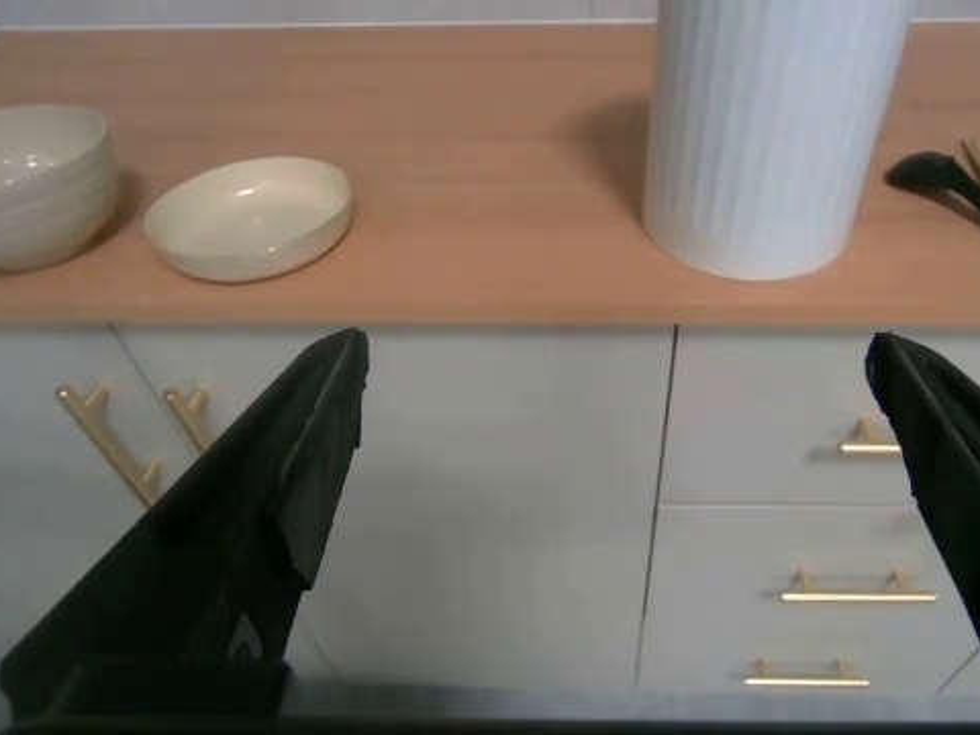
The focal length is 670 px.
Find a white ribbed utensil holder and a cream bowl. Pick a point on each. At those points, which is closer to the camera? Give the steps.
White ribbed utensil holder: at (774, 125), depth ≈ 32.9 cm
Cream bowl: at (13, 184), depth ≈ 36.3 cm
Compare the depths: 32.9 < 36.3
Closer: white ribbed utensil holder
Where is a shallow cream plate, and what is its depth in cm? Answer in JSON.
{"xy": [250, 215], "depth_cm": 43.6}
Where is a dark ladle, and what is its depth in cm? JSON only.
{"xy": [938, 178], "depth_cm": 45.9}
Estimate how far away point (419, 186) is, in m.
0.46
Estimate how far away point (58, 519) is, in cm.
58.8
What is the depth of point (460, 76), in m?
0.62
